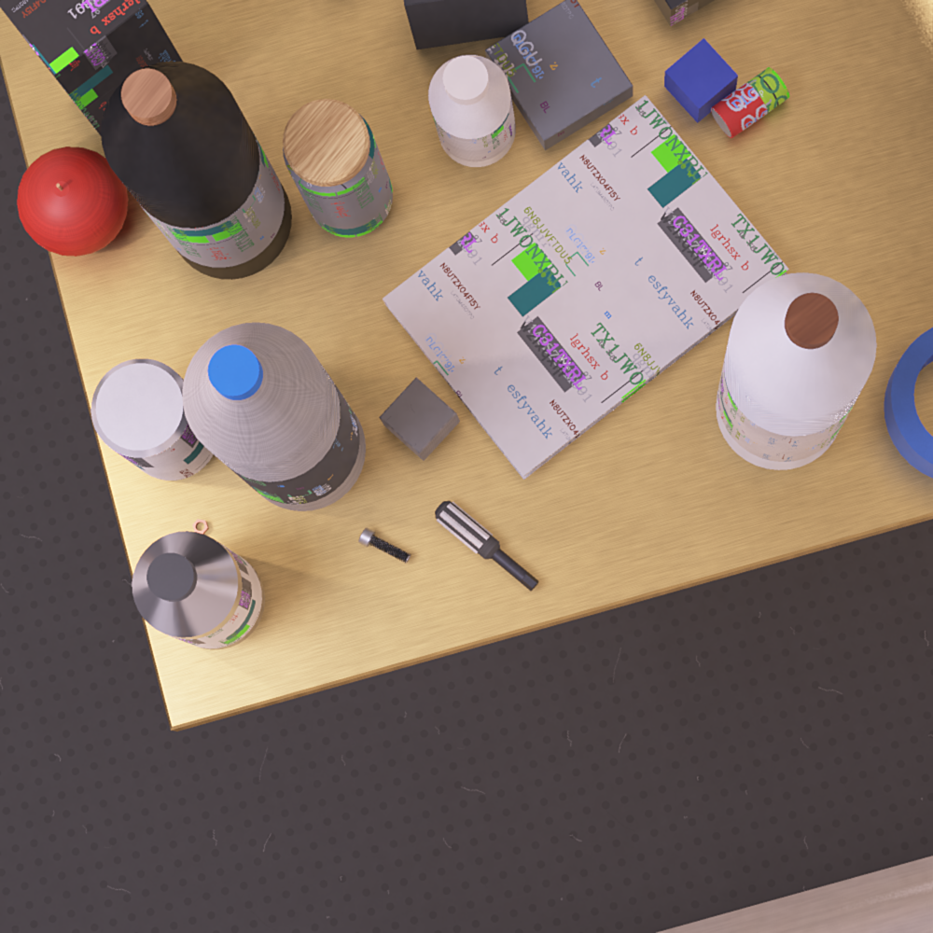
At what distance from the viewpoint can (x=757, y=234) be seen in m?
1.721

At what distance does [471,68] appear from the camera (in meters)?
1.640

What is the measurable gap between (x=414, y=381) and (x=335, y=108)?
202mm

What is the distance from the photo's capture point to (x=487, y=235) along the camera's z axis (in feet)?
5.687

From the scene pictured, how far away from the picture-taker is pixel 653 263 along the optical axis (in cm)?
172.3

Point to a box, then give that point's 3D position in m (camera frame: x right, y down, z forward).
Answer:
[560, 73], at (0.066, -0.276, 1.736)

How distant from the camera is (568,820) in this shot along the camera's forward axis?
100.67 inches

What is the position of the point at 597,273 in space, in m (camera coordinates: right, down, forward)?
(0.091, -0.134, 1.724)

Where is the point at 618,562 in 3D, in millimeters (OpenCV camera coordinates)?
(105, 66, 1713)

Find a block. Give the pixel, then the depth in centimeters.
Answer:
[420, 419], 169.7 centimeters

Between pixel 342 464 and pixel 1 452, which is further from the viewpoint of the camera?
pixel 1 452

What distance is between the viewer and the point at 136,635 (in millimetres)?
2613

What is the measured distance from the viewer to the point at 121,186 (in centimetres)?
172.8

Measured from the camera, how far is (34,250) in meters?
2.679

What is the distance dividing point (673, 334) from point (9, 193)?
1183 millimetres

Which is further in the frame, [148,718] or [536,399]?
[148,718]

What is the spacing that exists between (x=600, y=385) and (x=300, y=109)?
11.21 inches

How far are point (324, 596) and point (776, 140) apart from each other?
1.482 ft
